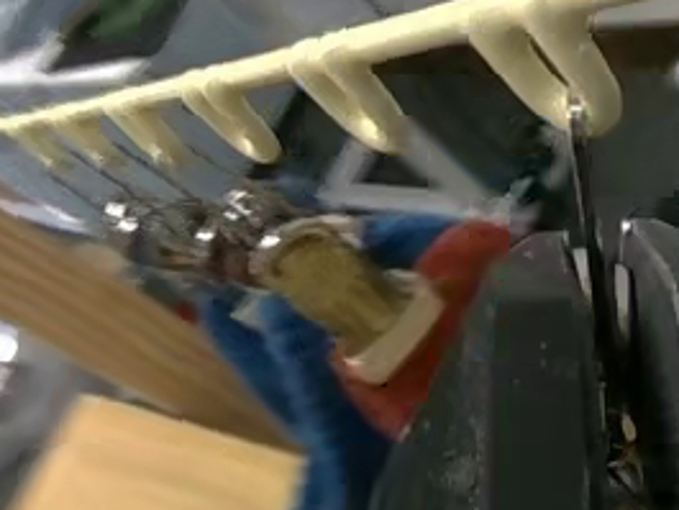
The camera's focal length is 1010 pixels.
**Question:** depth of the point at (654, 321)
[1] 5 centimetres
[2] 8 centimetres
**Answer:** [2]

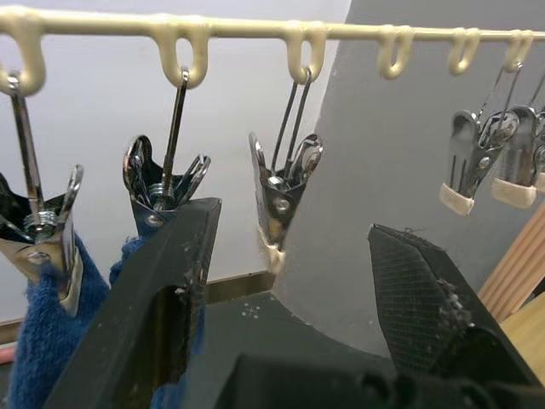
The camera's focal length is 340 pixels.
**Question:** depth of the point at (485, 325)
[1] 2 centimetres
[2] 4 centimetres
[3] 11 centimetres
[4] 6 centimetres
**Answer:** [4]

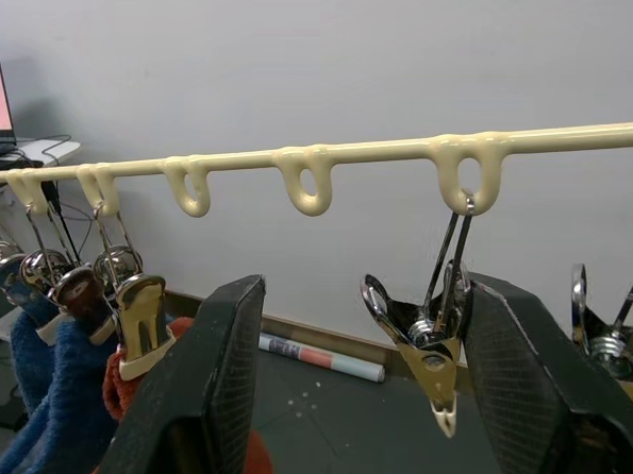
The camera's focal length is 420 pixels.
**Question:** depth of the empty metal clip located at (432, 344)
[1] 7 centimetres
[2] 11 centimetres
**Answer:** [2]

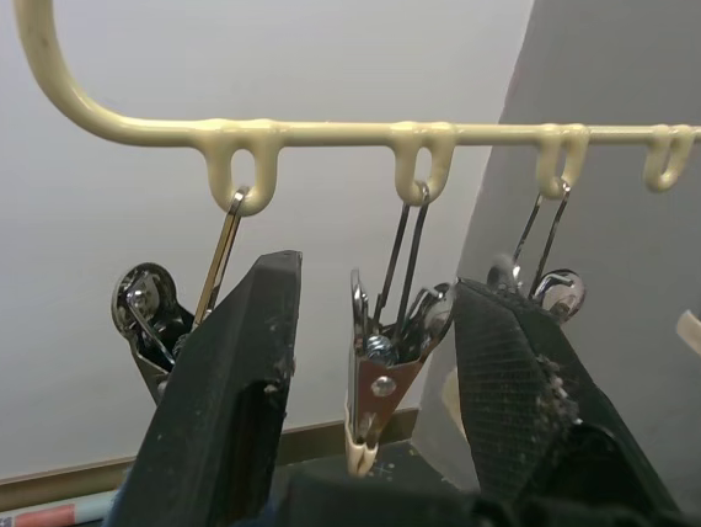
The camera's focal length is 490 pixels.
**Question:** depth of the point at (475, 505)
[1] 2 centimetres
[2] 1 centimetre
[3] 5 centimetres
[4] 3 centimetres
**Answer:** [3]

